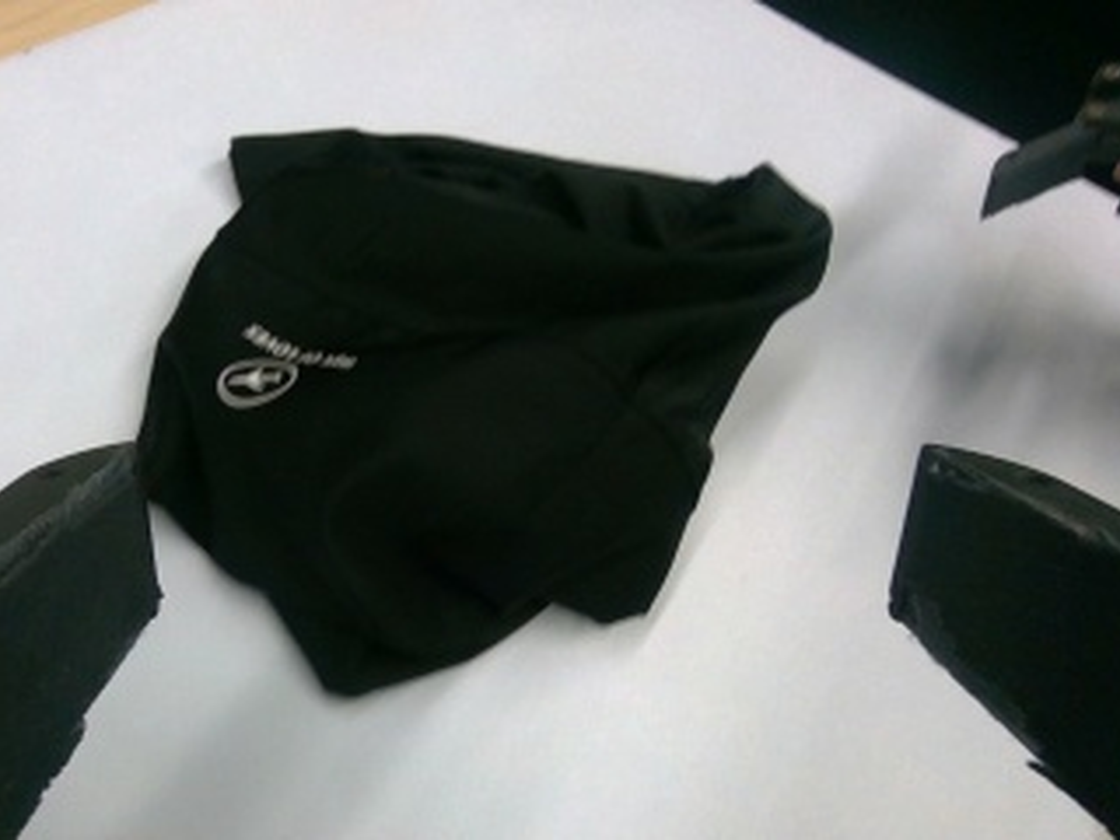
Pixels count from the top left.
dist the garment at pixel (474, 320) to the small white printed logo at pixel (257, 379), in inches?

The distance separating the garment at pixel (474, 320) and the small white printed logo at pixel (257, 379) is roughly 2.7 inches.

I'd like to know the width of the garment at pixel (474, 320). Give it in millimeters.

The garment at pixel (474, 320) has a width of 175 millimeters.

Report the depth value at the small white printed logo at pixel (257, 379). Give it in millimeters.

The camera is separated from the small white printed logo at pixel (257, 379) by 230 millimeters.

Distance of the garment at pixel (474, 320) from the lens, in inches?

In camera coordinates, the garment at pixel (474, 320) has a depth of 9.5 inches.

